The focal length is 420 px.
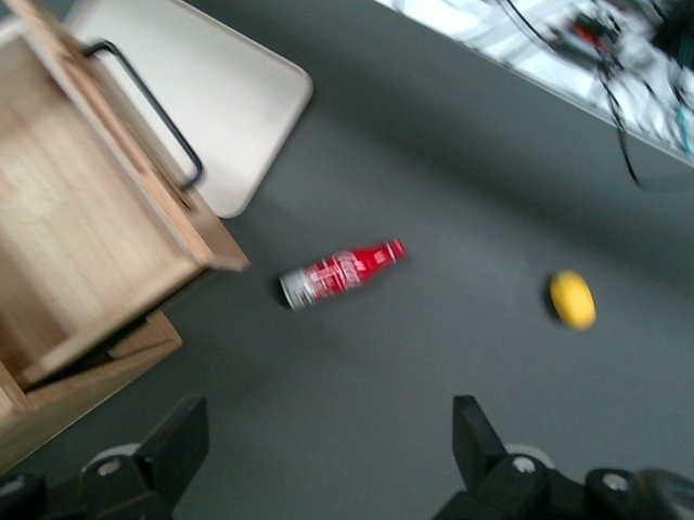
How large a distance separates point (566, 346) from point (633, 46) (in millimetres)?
502

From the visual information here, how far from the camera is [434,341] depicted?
668 mm

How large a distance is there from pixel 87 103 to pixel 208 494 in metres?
0.597

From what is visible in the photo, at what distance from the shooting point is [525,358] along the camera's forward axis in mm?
671

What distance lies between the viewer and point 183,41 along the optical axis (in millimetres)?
661

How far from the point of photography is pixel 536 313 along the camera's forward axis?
0.672 metres

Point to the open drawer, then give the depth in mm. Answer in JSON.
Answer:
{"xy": [76, 217], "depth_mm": 403}

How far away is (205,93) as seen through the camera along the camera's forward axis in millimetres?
662

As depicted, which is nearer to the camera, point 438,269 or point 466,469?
point 466,469

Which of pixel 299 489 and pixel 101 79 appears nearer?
pixel 101 79

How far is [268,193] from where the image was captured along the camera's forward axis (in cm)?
66.5

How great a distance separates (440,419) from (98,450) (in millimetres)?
545

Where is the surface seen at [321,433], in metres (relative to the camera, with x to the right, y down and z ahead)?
(-0.048, 0.276, 0.662)

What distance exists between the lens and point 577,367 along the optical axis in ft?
2.208

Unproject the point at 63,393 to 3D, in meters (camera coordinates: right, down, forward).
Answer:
(-0.262, 0.121, 0.375)

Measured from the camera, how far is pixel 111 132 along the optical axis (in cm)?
32.4

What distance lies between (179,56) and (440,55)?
1.376 feet
